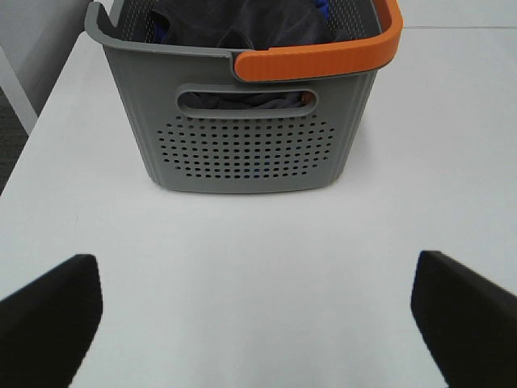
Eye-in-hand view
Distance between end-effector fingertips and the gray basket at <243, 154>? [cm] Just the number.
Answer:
27.4
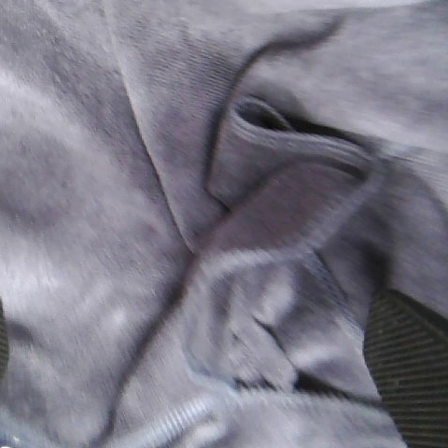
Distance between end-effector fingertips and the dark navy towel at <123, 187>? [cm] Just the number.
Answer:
8.4
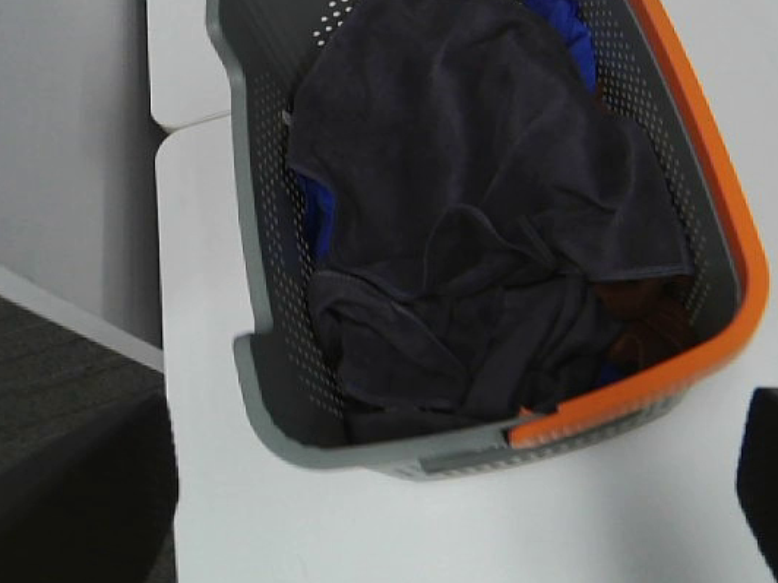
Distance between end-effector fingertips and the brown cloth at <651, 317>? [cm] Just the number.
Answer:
36.2
